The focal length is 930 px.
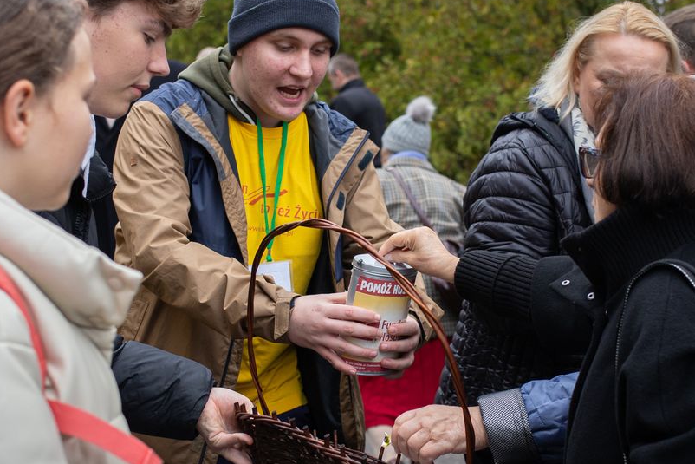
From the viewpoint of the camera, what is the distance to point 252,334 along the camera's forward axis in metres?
2.28

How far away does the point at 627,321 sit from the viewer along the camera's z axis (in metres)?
1.71

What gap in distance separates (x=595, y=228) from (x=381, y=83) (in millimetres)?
7800

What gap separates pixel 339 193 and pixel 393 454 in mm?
780

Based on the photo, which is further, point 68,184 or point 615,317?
point 615,317

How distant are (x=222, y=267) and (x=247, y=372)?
42 cm

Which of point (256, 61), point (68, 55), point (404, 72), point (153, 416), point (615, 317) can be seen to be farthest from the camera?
point (404, 72)

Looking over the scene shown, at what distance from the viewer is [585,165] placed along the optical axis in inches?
87.1

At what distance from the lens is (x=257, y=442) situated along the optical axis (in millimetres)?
2096

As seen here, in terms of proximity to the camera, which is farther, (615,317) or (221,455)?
(221,455)

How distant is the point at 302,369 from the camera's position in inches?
108

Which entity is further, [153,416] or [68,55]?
[153,416]

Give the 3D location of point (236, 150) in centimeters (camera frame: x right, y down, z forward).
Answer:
(-32, -23, 266)

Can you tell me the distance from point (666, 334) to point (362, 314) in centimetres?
76

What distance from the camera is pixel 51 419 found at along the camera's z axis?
4.17 ft

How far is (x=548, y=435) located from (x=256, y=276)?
0.84 meters

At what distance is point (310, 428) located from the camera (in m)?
2.81

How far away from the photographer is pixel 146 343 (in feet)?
8.56

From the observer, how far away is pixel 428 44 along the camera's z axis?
8352 millimetres

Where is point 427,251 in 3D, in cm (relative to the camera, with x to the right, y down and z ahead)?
(22, 5, 254)

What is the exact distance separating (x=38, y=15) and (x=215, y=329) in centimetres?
117

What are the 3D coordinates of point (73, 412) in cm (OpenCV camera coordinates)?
(-39, 26, 133)

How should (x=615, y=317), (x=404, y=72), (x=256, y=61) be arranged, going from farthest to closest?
(x=404, y=72), (x=256, y=61), (x=615, y=317)
